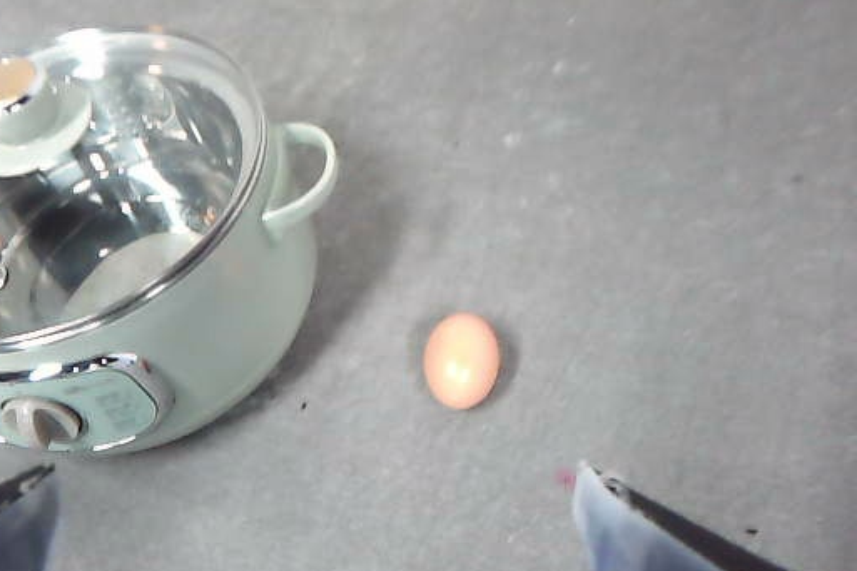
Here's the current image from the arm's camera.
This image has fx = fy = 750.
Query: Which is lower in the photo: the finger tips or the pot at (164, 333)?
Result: The finger tips.
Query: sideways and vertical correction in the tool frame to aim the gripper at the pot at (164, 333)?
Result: 3.3 inches left and 2.3 inches down.
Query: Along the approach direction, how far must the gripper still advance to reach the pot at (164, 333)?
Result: About 9.2 inches.
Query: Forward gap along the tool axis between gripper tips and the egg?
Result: About 10.5 inches.
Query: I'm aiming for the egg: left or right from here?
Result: Right.
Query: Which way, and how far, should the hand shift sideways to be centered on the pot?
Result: 3.3 inches left.
